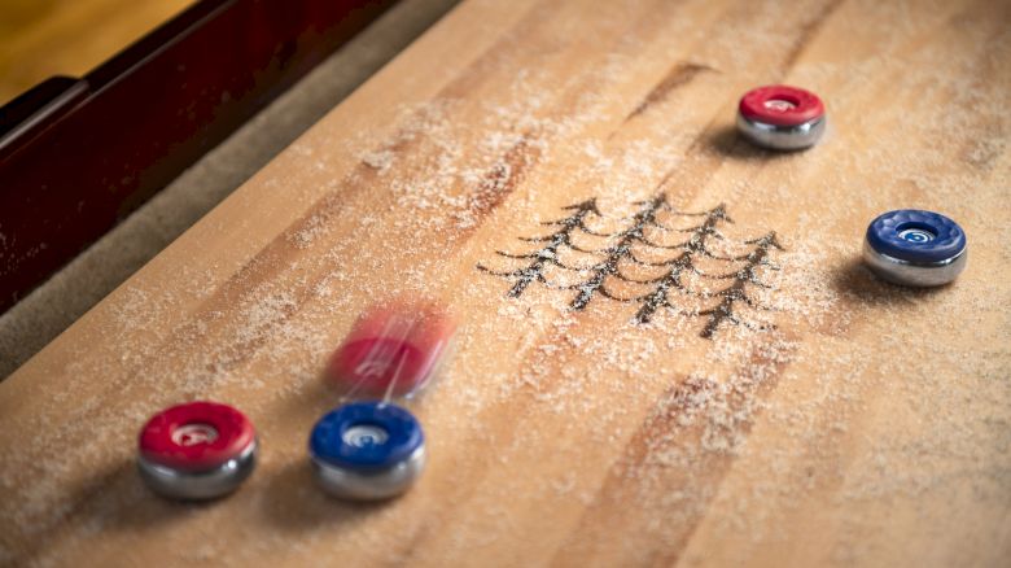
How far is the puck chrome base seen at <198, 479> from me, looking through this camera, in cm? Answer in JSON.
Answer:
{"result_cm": 94.2}
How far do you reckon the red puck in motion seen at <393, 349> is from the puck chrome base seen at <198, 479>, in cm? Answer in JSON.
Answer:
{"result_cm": 14.8}
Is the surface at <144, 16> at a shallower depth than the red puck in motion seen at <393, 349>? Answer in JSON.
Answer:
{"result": false}
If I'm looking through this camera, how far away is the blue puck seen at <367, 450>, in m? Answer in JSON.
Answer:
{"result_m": 0.945}
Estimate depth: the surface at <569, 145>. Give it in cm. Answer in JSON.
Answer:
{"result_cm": 126.2}
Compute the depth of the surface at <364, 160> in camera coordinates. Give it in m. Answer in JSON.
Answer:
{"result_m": 1.240}
